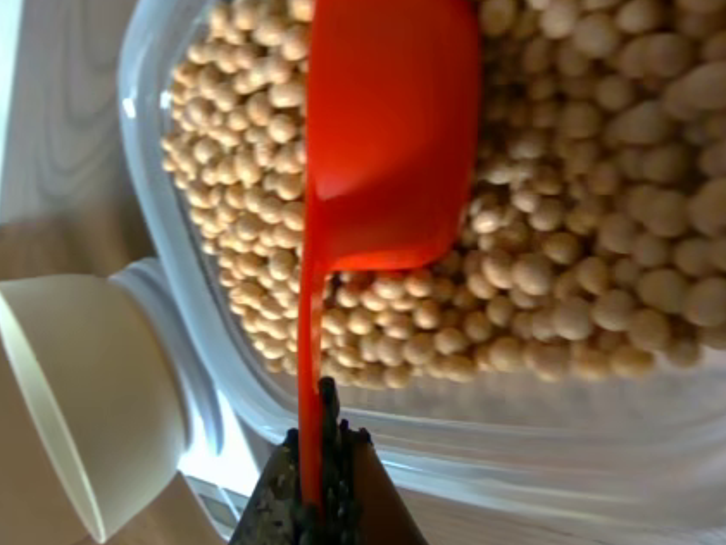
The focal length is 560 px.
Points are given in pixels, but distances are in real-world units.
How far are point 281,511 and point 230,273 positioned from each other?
0.339ft

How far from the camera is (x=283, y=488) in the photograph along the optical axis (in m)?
0.072

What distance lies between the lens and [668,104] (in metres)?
0.083

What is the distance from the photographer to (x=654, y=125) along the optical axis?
86 mm

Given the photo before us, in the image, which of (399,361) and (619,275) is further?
(399,361)

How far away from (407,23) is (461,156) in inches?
0.96

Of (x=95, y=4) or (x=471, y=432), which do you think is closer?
(x=471, y=432)

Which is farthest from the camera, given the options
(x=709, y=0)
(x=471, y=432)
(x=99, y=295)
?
(x=99, y=295)

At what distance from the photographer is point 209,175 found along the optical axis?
0.152 metres

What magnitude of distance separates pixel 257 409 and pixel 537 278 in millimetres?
86

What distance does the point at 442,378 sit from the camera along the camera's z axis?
0.124m

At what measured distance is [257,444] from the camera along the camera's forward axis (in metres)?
0.313

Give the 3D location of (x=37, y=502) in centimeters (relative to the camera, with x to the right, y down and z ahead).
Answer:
(-58.8, 41.6, 94.5)

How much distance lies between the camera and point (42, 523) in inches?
37.16

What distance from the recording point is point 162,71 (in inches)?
5.54

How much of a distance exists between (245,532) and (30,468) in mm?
1110

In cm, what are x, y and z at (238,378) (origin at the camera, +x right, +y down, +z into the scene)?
(-3.6, 3.1, 16.0)

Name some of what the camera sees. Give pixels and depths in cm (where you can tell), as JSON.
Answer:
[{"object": "clear tub", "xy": [571, 430]}, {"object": "red scoop", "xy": [390, 119], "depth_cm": 9.7}]
